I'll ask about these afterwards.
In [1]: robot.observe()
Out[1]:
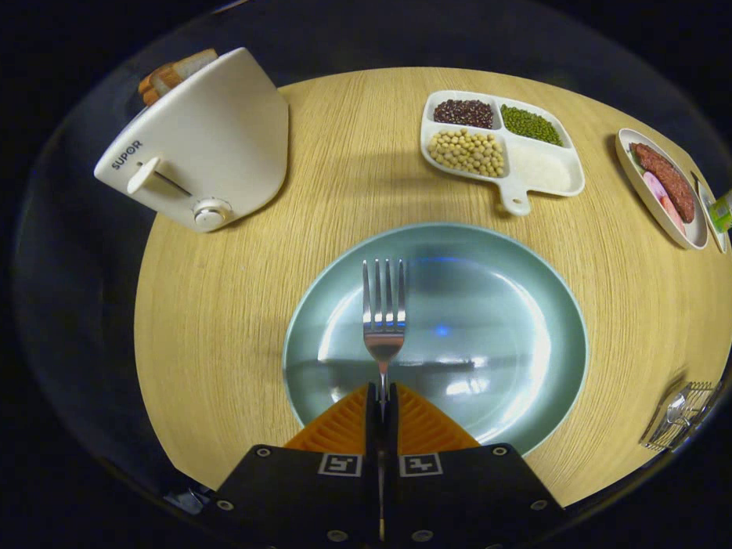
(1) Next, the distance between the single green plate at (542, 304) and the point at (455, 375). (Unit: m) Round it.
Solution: 0.08 m
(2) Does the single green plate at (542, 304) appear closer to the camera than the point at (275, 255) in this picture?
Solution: yes
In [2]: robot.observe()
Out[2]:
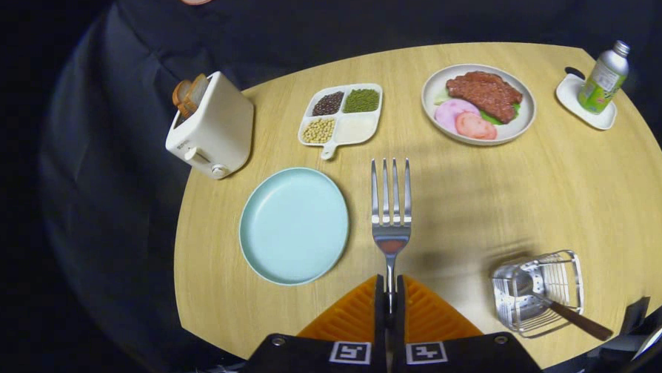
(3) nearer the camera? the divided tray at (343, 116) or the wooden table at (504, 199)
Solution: the wooden table
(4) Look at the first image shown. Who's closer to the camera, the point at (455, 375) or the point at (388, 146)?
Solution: the point at (455, 375)
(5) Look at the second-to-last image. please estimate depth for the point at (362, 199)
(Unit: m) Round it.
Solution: 0.21 m
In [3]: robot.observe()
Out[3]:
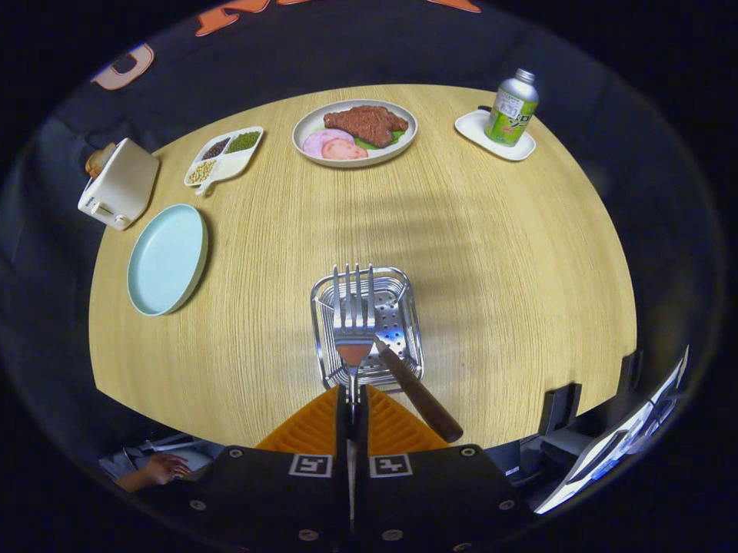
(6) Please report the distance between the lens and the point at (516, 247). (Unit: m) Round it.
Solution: 0.28 m
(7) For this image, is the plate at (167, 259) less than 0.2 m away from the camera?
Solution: no
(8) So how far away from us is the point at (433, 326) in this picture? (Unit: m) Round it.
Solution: 0.26 m
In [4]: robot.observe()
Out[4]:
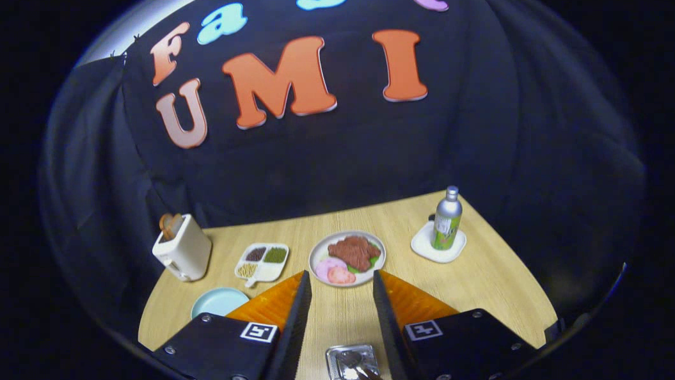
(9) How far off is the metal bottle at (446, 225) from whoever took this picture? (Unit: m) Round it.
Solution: 0.42 m
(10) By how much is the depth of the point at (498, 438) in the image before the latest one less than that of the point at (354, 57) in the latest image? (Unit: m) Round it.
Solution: 0.31 m
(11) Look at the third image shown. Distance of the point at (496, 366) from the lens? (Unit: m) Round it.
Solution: 0.24 m
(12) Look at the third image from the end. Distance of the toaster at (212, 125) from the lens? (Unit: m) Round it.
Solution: 0.41 m
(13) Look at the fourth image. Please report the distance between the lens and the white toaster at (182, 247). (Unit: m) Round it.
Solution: 0.47 m
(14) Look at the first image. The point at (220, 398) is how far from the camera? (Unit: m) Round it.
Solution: 0.19 m
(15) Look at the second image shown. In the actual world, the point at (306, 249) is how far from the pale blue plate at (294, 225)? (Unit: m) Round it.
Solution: 0.05 m
